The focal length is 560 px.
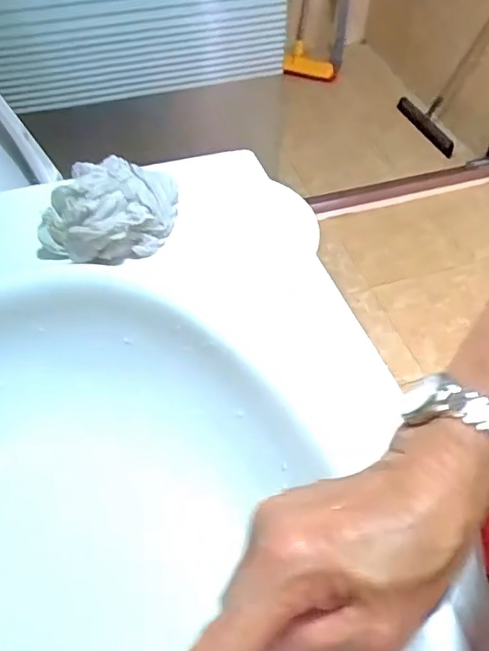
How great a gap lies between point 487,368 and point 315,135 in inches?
70.53

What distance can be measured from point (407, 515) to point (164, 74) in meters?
1.242

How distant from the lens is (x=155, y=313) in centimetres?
39.1

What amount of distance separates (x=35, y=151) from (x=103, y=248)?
1.973 ft

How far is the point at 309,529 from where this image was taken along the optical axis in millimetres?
207

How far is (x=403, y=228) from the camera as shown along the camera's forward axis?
1614mm

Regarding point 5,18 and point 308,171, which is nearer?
point 5,18

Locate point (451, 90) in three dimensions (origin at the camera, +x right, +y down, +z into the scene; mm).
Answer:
(632, -717, 1699)

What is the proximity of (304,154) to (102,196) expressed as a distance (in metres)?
1.516

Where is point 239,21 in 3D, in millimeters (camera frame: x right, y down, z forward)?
(-11, -643, 1181)

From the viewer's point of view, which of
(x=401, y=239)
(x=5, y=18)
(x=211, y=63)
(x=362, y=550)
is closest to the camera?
(x=362, y=550)

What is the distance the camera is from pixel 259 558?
0.675ft

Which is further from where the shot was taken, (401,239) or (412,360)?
(401,239)

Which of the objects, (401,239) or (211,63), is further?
(401,239)

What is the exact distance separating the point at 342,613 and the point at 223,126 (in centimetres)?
177.4

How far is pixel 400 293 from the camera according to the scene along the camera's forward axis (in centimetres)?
144.3

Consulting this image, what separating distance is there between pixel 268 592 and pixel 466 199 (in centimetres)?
170.2

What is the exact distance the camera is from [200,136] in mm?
1842

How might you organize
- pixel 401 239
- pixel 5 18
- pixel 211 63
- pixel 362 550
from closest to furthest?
1. pixel 362 550
2. pixel 5 18
3. pixel 211 63
4. pixel 401 239

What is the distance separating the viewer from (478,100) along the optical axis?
1.701 meters

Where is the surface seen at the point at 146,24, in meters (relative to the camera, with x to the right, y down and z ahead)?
(-0.191, -0.587, 1.093)

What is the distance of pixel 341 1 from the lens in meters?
2.099

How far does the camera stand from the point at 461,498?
21.7 centimetres
